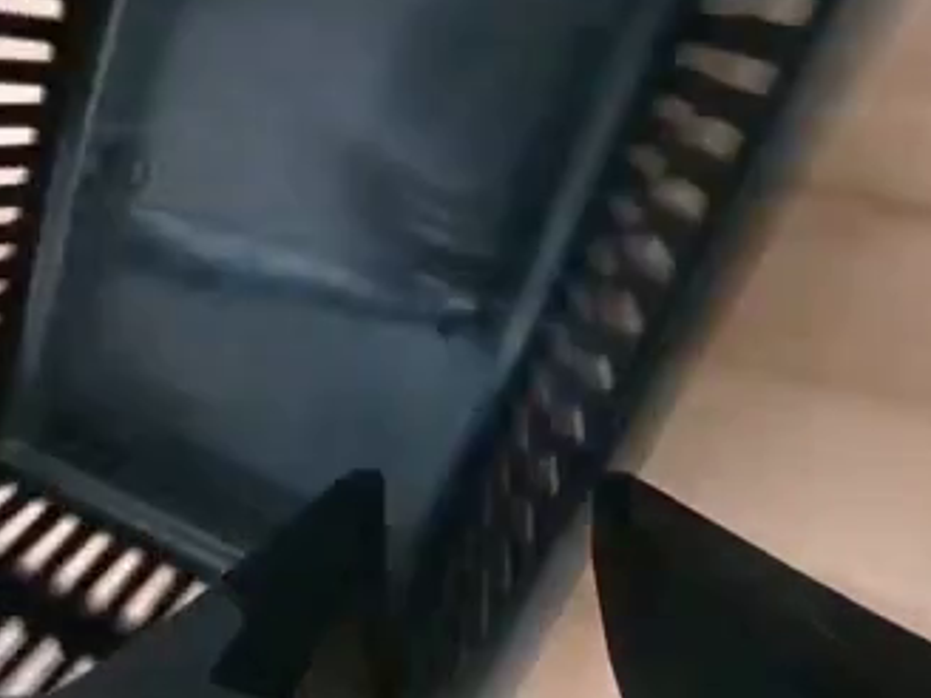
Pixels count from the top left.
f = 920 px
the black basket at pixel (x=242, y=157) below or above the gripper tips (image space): Above.
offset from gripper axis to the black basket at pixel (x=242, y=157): Left by 3.9 cm; up by 3.5 cm.
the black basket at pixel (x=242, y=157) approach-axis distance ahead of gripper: 6.2 cm.
